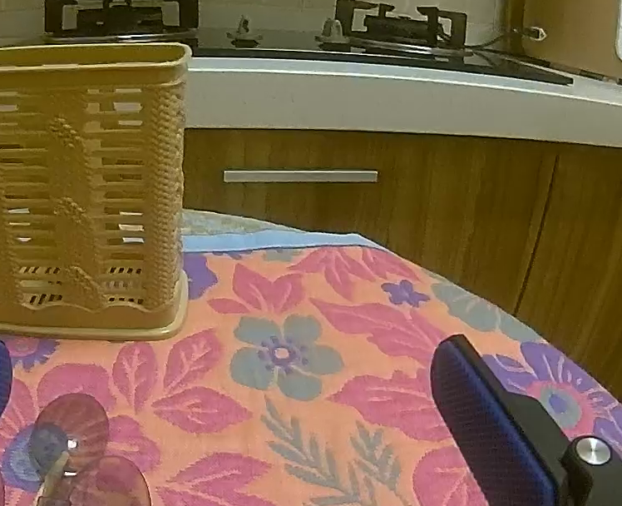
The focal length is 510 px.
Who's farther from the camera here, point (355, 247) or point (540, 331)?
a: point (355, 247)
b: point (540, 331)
b
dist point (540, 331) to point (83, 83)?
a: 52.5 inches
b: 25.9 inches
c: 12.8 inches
b
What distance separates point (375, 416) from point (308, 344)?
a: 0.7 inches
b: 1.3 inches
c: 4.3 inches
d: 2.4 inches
d
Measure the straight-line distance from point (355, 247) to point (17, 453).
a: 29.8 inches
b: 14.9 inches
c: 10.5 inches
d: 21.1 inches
c
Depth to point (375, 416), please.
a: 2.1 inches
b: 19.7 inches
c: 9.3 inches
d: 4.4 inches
c
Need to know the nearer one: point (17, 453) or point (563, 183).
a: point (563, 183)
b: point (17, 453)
b
